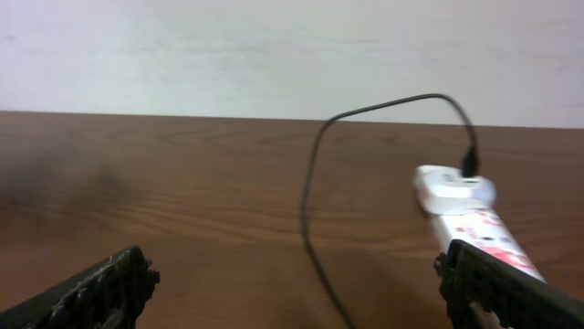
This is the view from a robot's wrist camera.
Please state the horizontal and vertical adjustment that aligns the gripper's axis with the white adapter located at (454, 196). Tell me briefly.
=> You'd move 17.2 cm to the right and 8.9 cm down.
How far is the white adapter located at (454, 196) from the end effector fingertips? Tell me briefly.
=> About 27.5 cm straight-line.
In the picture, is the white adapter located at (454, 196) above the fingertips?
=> Yes.
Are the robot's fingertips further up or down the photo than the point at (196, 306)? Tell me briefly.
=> The robot's fingertips are further up in the photo.
